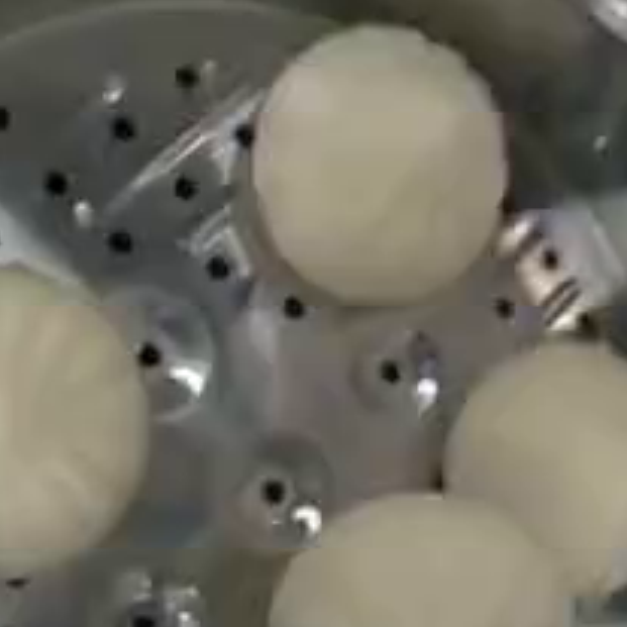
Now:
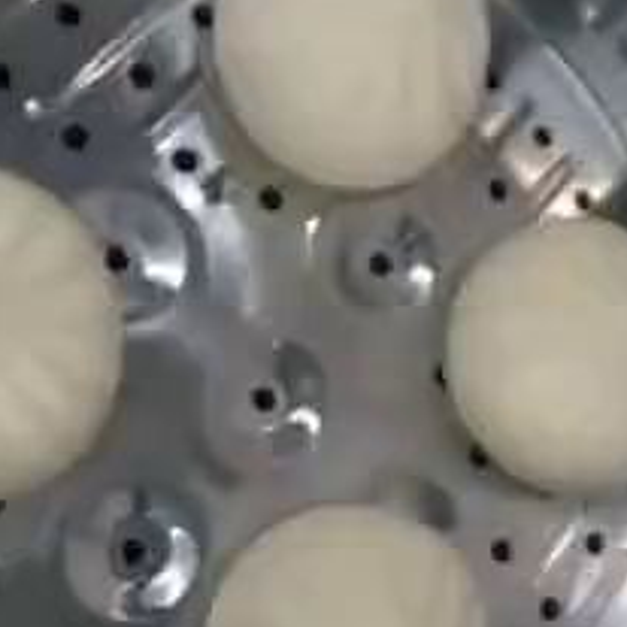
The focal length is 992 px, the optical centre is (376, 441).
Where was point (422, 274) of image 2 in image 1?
[428, 387]
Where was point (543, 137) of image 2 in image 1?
[551, 260]
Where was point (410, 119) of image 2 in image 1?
[426, 244]
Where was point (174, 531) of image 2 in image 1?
[180, 613]
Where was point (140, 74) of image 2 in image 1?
[184, 187]
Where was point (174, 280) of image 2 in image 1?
[199, 379]
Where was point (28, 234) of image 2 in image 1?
[73, 341]
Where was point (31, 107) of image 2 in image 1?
[82, 211]
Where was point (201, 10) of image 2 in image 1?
[244, 130]
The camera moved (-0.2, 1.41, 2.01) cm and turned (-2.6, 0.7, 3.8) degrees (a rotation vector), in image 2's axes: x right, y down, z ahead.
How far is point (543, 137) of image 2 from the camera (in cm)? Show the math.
In image 1: (551, 260)
Lens distortion: small
Corrected for the turn = (551, 260) rotated by (2.6, -0.7, -3.8) degrees = (526, 203)
Disparity in y = 203 − 137 = 66 px
Pixels from centre = 203 − 441 = -238 px
Depth = (focal length × move down − pixels from centre × move ahead) ÷ disparity = (992 × 1.41 − (-238) × 2.01) ÷ 66 = (1398.72 − (-478.38)) ÷ 66 = 1877.1 ÷ 66 = 28.4 cm
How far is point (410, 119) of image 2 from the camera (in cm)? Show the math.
In image 1: (426, 244)
Lens distortion: small
Corrected for the turn = (426, 244) rotated by (2.6, -0.7, -3.8) degrees = (400, 194)
Disparity in y = 194 − 119 = 75 px
Pixels from centre = 194 − 441 = -247 px
Depth = (focal length × move down − pixels from centre × move ahead) ÷ disparity = (992 × 1.41 − (-247) × 2.01) ÷ 75 = (1398.72 − (-496.47)) ÷ 75 = 1895.19 ÷ 75 = 25.3 cm
